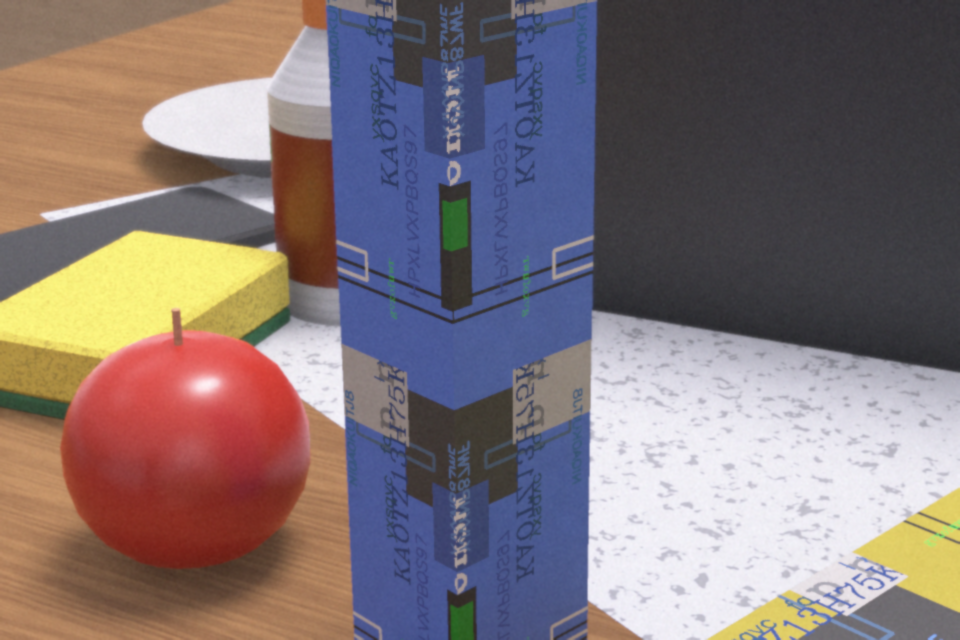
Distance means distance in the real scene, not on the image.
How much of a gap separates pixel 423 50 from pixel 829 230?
0.927 ft

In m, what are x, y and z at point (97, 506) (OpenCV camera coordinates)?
(-0.101, 0.049, 0.455)

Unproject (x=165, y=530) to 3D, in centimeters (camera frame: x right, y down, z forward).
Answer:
(-8.2, 5.5, 45.1)

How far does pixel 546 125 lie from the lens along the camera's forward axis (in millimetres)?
373

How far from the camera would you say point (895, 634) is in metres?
0.374

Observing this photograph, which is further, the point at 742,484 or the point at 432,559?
the point at 742,484

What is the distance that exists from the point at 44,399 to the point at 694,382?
0.717ft

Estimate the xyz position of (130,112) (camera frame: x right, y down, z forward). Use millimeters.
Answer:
(-187, -111, 926)

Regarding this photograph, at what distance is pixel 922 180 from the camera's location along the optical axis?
58.0cm

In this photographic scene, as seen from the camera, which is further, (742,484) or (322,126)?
(322,126)

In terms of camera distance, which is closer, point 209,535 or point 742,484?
point 209,535

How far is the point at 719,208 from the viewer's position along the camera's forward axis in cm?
61.7

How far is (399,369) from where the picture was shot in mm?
388

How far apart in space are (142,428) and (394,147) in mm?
123

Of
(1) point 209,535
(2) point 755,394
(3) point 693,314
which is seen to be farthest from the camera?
(3) point 693,314

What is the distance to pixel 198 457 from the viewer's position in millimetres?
446

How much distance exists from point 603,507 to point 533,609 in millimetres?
99

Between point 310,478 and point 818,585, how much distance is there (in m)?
0.189

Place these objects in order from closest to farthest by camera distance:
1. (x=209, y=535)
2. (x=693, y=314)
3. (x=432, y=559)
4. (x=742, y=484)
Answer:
(x=432, y=559) → (x=209, y=535) → (x=742, y=484) → (x=693, y=314)

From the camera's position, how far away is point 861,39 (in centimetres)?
57.3

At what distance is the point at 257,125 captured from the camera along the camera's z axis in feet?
2.900

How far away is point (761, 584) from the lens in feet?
1.539

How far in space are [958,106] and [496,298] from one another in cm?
25.2
